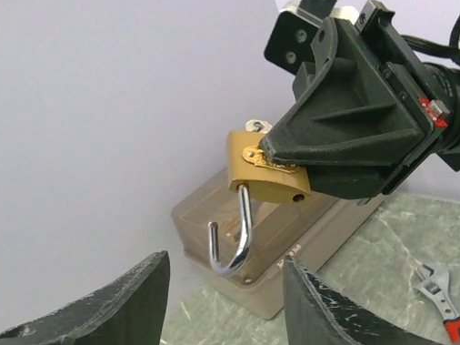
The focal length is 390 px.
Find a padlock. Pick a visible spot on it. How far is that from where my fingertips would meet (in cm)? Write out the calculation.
Where the fingertips would meet: at (225, 263), depth ~ 14.9 cm
Padlock: at (278, 182), depth ~ 17.1 cm
Forward = object depth - fingertip depth = 17.1 - 14.9 = 2.2 cm
Right of the fingertips ~ 2.2 cm
Down from the fingertips ~ -3.3 cm
Straight-line distance = sqrt(forward**2 + right**2 + down**2) = sqrt(2.2**2 + 2.2**2 + (-3.3)**2) = 4.5 cm
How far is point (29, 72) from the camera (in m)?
0.577
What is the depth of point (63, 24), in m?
0.592
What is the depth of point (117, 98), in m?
0.666
